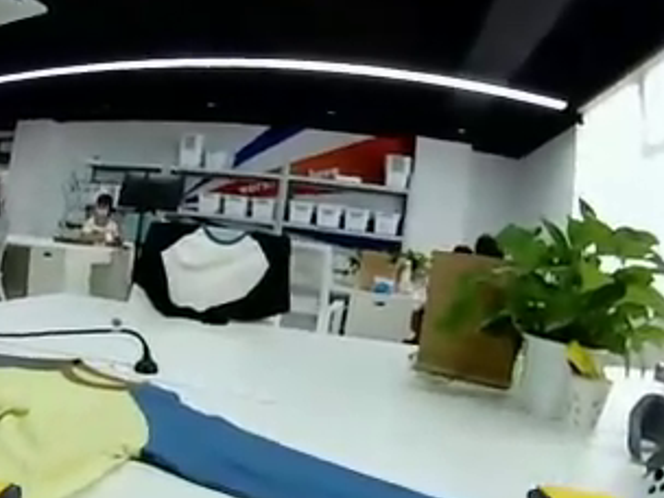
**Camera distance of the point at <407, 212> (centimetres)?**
531.8 centimetres

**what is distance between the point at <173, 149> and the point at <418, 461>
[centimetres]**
553.5 centimetres

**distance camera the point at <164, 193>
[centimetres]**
394.8 centimetres

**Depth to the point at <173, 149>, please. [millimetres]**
5396 millimetres

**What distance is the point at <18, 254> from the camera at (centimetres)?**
317.3 centimetres

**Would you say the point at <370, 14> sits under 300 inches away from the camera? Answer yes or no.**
yes

